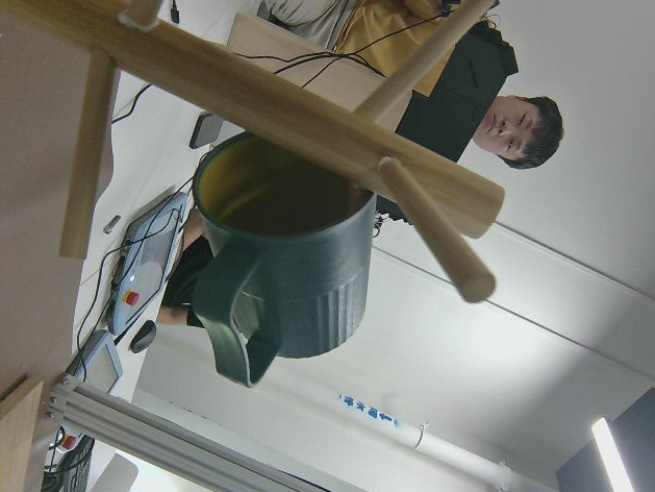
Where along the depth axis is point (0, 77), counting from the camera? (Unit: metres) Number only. 0.31
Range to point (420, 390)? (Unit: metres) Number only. 3.03
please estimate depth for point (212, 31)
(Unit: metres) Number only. 0.93
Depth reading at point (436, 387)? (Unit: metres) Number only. 3.00
